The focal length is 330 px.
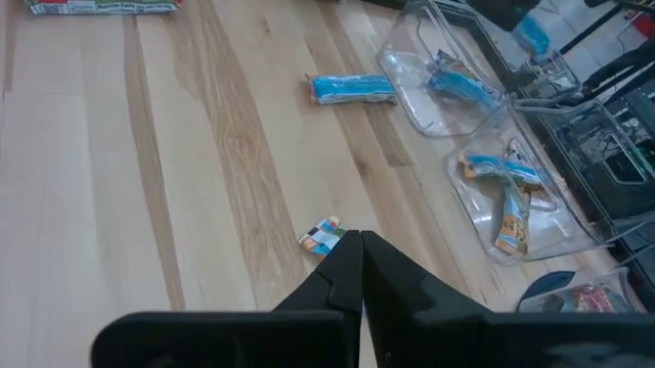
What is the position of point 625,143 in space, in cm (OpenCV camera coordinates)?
(40.4, -5.7, 44.8)

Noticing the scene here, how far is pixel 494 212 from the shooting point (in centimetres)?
40.5

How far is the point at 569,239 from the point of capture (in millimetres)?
346

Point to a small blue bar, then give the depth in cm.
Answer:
[322,237], 27.5 cm

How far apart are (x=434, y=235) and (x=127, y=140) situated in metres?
0.290

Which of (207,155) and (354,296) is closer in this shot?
(354,296)

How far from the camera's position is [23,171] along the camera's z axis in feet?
0.680

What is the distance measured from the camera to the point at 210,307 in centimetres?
21.9

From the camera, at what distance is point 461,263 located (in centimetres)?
34.4

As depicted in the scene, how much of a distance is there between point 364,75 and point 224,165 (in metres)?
0.209

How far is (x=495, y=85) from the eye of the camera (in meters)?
0.599

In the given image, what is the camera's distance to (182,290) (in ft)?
0.709

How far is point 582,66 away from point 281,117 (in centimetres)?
374.7

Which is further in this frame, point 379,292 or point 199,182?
point 199,182

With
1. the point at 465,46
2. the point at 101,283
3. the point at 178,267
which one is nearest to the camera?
the point at 101,283

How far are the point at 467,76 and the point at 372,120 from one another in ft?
0.661

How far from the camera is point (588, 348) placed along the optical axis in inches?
1.40

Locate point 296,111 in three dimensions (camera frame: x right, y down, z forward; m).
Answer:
(-0.034, -0.075, 0.339)
